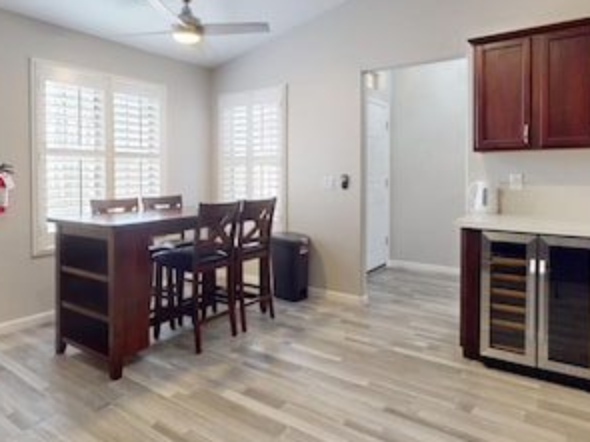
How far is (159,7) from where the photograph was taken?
9.25ft

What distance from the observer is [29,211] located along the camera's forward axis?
3570 millimetres

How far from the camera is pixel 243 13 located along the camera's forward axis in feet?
12.4

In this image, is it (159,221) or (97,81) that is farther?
(97,81)

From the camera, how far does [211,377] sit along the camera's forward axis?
111 inches

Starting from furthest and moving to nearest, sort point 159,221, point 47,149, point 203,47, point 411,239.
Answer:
point 411,239 > point 203,47 > point 47,149 > point 159,221

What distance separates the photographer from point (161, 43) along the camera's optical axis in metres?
4.13

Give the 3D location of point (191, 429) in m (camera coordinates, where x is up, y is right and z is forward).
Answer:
(-1.02, -0.52, 2.30)

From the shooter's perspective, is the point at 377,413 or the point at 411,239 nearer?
the point at 377,413

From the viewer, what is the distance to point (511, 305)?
9.25 feet

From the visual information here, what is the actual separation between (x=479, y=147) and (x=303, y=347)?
192 cm

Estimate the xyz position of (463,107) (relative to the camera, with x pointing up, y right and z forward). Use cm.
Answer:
(136, 196, 503)

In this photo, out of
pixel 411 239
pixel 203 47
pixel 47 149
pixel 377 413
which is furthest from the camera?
pixel 411 239

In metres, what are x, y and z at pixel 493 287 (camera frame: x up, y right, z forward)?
(-0.40, 1.26, 2.86)

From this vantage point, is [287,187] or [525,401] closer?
[525,401]

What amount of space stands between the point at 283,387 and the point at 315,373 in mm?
260

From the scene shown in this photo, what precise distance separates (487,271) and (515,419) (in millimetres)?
860

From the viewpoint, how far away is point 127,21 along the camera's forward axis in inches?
141

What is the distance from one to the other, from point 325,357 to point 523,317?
1.28 m

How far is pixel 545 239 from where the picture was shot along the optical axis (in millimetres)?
2631

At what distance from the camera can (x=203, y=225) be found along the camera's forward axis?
3.06 metres

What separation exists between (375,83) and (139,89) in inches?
100

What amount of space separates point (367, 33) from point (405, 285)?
2685 mm
